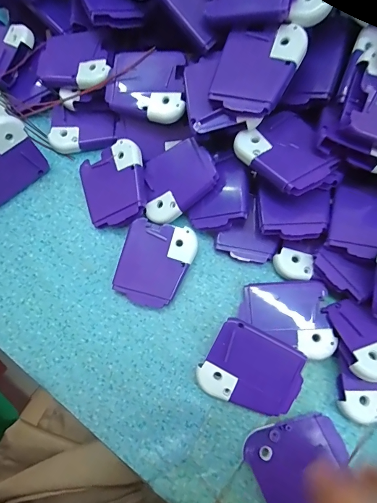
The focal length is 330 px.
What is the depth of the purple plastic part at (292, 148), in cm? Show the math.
Edge pixels: (258, 126), (326, 183)
Physical span ≈ 6.1 cm
Span in pixels = √((326 - 258)² + (183 - 126)²) = 89 px
Depth = focal length · physical span / span in pixels = 330 · 6.1 / 89 = 22.6 cm
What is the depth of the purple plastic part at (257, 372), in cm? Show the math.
Edge pixels: (210, 349), (297, 395)
Physical span ≈ 6.4 cm
Span in pixels = √((297 - 210)² + (395 - 349)²) = 98 px
Depth = focal length · physical span / span in pixels = 330 · 6.4 / 98 = 21.6 cm
